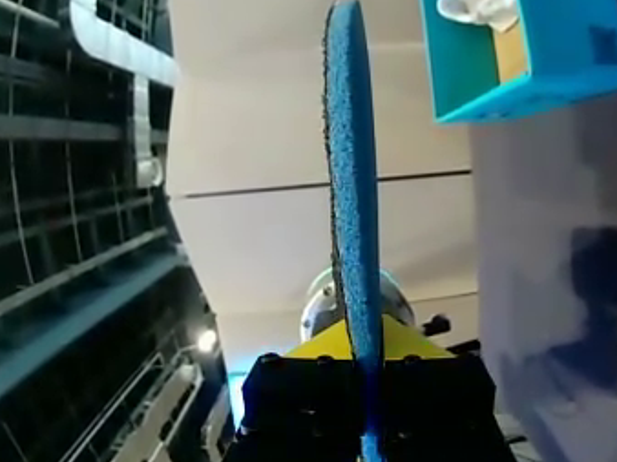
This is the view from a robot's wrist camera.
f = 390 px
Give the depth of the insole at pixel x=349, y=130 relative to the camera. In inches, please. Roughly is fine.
3
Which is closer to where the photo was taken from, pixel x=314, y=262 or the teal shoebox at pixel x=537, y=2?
teal shoebox at pixel x=537, y=2
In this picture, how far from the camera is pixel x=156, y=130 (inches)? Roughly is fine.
248
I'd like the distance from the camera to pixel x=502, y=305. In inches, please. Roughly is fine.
30
